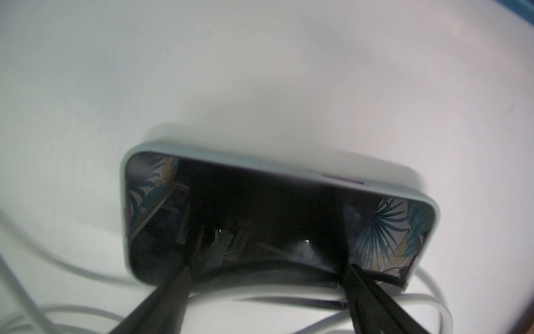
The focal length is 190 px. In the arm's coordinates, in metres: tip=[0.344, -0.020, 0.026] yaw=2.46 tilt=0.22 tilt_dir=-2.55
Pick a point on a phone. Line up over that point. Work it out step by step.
Phone: at (217, 210)
Going straight down, the gripper lands at: (266, 269)
Offset right in the picture ≈ -0.023 m
Offset up in the picture ≈ 0.030 m
Picture right, in the arm's axes = (cos(yaw), sin(yaw)) = (cos(2.46), sin(2.46)) = (-0.777, 0.630)
Picture up, in the arm's axes = (-sin(yaw), cos(yaw)) = (-0.630, -0.777)
Move = offset right * picture right + offset up * picture up = -0.023 * (-0.777, 0.630) + 0.030 * (-0.630, -0.777) = (-0.001, -0.038) m
Goal = tip + move = (0.344, -0.020) + (-0.001, -0.038) = (0.343, -0.058) m
Distance to move = sqrt((-0.001)^2 + (-0.038)^2) = 0.038 m
Lined up to begin with (within 0.02 m)? 0.038 >= 0.02, so no
